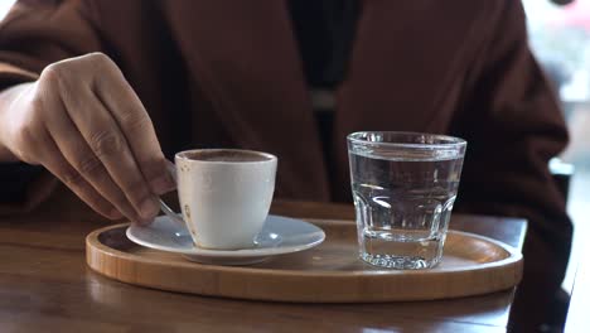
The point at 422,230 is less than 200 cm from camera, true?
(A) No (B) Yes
B
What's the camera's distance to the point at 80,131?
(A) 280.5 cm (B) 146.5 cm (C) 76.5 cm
C
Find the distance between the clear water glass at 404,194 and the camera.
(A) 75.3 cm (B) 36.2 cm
A
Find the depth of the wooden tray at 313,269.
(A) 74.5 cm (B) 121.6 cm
A
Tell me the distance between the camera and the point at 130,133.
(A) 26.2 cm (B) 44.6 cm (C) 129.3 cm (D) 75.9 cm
D
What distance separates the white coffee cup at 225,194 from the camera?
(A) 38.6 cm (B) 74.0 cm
B
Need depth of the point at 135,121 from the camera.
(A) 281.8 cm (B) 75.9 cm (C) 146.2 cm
B
